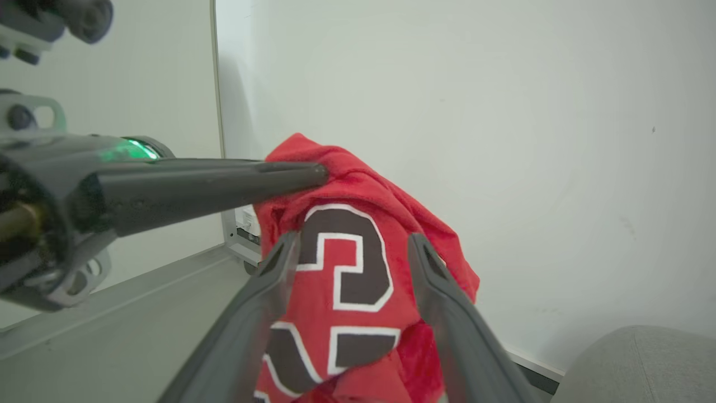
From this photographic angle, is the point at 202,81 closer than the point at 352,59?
No

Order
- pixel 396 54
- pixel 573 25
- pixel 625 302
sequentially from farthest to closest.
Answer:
pixel 396 54, pixel 625 302, pixel 573 25

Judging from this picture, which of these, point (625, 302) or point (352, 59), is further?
point (352, 59)

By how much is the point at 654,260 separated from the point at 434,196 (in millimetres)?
418

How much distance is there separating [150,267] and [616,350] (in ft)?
3.531

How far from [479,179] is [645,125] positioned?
27.5 centimetres

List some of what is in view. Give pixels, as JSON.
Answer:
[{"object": "numbered panel", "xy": [341, 263]}]

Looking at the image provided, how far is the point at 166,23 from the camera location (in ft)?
2.125

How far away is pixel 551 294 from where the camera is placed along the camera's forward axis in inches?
22.07

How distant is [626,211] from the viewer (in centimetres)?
45.1

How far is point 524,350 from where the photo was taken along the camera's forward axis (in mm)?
628

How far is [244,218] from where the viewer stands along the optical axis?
3.184 feet

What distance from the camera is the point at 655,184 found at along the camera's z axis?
1.375 feet

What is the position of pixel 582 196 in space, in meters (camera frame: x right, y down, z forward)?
(0.417, -0.050, 0.484)

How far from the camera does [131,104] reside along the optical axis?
63.9cm

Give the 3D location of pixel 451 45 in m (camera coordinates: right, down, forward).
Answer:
(0.193, -0.360, 0.537)

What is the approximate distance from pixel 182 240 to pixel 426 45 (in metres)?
0.863

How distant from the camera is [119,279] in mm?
709
